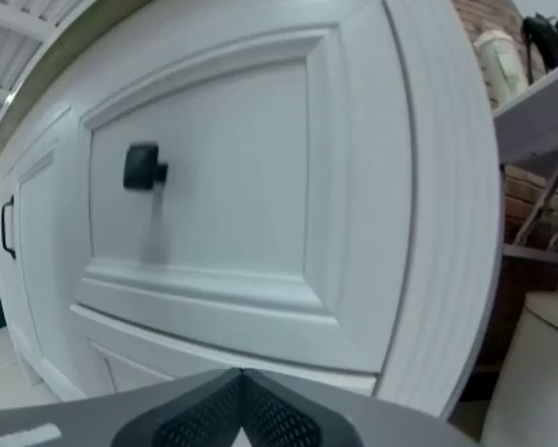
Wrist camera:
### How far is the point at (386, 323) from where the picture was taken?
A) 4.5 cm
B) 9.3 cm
B)

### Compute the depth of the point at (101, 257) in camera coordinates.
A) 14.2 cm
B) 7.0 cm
A)

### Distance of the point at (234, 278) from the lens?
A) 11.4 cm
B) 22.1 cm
A)

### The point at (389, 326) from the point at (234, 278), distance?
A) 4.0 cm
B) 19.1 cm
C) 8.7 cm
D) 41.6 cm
C)

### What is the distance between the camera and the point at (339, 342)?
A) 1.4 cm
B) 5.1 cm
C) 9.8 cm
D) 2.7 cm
C)

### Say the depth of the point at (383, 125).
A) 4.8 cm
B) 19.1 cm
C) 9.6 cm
C)

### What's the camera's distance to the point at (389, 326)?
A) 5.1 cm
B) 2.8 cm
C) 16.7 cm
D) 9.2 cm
D)

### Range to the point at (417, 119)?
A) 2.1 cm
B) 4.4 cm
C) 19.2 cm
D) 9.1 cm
D)

